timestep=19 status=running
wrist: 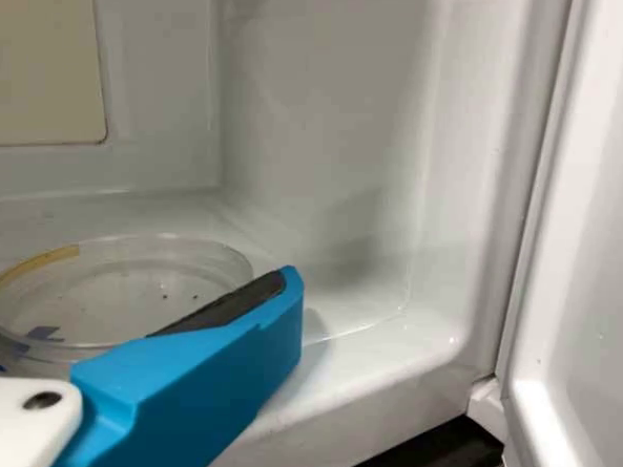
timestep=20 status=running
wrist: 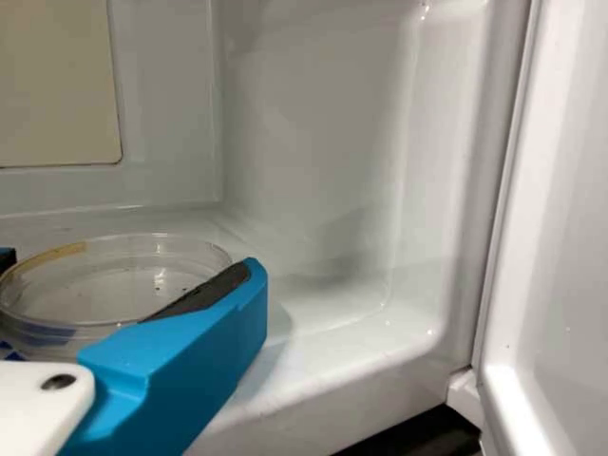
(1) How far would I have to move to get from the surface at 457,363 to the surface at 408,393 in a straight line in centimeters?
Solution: 2.0
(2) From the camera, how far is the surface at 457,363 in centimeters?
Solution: 14.4
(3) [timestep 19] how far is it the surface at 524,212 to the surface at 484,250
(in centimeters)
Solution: 1.4
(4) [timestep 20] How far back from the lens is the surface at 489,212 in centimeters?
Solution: 12.3
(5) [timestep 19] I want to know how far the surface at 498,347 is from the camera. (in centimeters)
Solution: 14.7
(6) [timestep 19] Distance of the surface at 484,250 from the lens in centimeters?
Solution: 13.0
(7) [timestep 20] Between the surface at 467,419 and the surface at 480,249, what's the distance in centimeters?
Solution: 6.1
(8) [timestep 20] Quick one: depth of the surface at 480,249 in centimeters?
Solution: 12.6
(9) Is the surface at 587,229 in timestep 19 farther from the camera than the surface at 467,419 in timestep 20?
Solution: No.
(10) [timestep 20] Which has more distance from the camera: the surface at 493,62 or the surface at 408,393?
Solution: surface at 408,393
